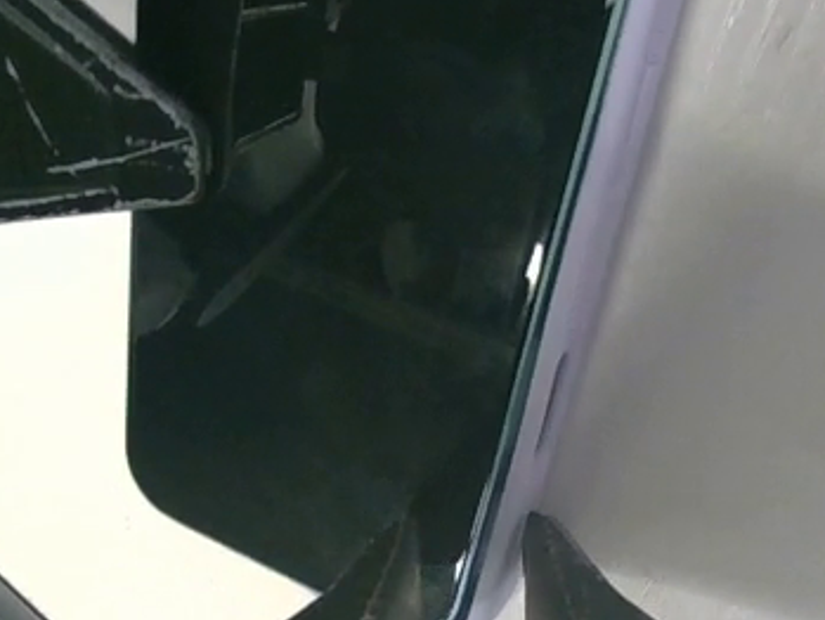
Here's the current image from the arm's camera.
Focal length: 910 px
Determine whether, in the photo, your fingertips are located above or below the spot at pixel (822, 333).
below
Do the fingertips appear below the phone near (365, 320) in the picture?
yes
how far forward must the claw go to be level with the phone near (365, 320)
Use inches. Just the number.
0.8
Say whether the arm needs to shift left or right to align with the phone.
left
